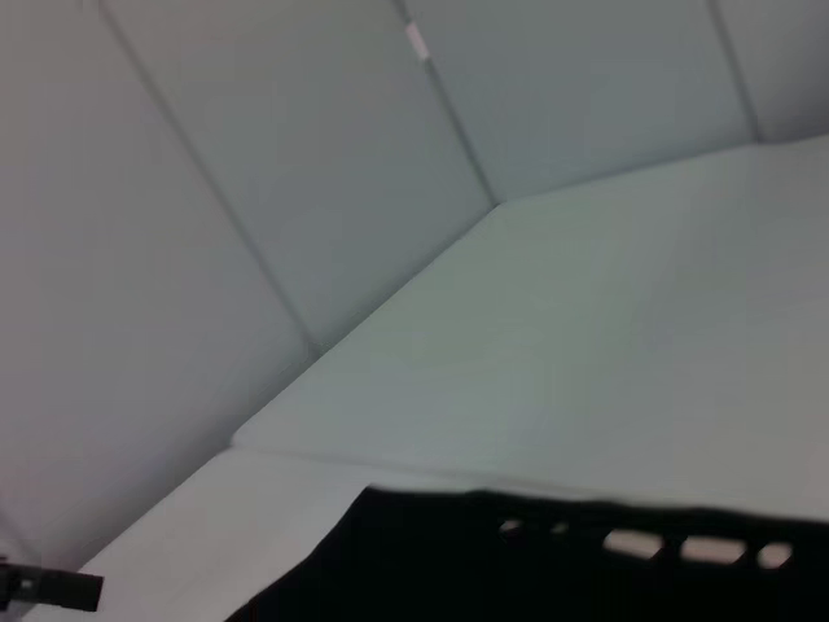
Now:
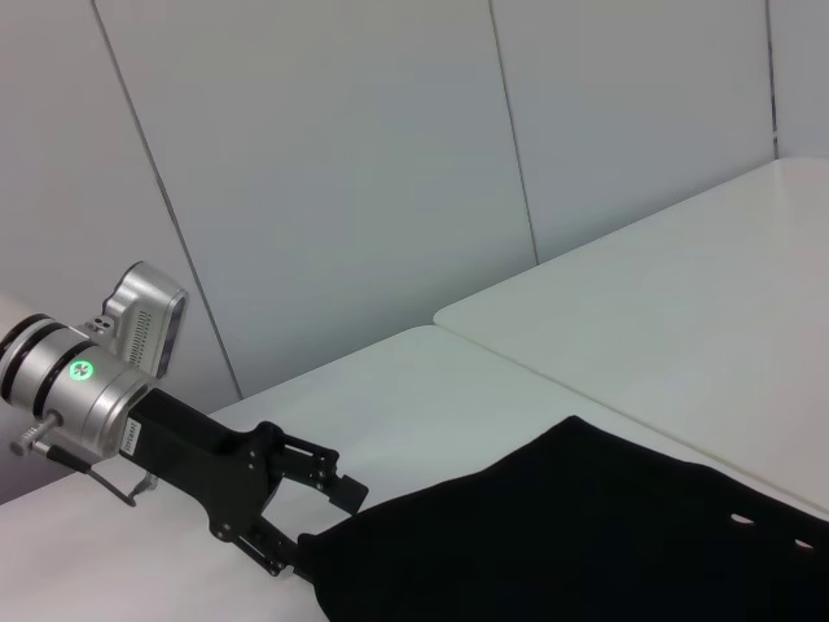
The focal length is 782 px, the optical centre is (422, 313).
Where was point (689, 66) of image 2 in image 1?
[394, 147]
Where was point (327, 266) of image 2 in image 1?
[105, 427]
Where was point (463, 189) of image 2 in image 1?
[223, 311]
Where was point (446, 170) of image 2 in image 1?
[200, 298]
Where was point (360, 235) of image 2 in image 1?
[132, 385]
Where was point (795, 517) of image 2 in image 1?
[557, 506]
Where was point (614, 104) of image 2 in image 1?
[340, 196]
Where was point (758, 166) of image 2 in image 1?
[484, 213]
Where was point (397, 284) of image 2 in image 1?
[186, 420]
